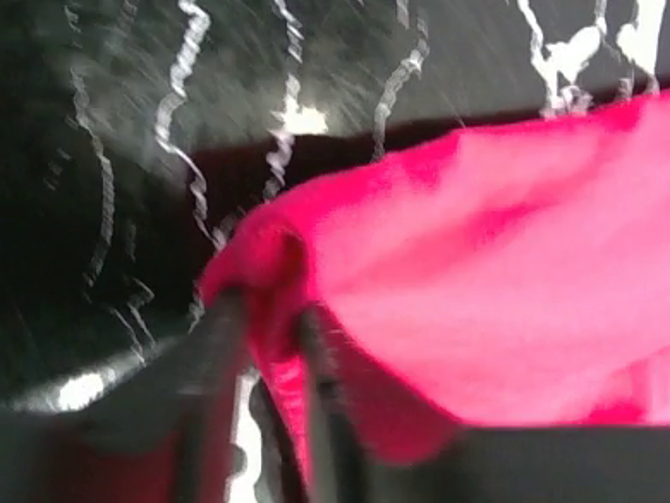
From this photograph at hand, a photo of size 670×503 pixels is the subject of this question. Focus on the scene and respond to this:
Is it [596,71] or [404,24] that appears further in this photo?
[596,71]

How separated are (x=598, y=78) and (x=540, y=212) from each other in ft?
0.154

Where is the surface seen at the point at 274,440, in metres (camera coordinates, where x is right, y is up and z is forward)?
(-0.016, -0.048, 0.172)

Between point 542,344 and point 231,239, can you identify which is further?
point 542,344

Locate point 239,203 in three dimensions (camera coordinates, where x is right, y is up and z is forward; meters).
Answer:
(-0.021, 0.011, 0.145)

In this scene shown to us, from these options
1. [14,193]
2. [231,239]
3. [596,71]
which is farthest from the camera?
[596,71]

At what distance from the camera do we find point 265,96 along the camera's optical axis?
0.140 m

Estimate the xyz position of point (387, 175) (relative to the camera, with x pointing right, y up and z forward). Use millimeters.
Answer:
(12, 17, 153)

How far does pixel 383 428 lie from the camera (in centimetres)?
7.9

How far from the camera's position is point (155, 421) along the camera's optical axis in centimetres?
7.8

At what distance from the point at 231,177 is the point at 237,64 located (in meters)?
0.024

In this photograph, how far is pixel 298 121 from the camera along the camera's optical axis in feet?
0.480

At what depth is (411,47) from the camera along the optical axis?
15.7 centimetres

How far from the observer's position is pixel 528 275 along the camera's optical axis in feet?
0.623

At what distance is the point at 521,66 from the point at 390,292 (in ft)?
0.230

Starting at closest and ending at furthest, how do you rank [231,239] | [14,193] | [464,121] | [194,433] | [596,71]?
1. [194,433]
2. [14,193]
3. [231,239]
4. [464,121]
5. [596,71]

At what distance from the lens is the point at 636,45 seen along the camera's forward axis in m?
0.201

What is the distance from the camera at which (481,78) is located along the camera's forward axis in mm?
172

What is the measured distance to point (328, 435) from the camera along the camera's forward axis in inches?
3.34

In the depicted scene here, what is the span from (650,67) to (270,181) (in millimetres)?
131

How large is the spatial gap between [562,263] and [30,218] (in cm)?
14.3

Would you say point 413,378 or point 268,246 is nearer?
point 268,246

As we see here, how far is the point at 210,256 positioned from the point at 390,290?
4.5 centimetres
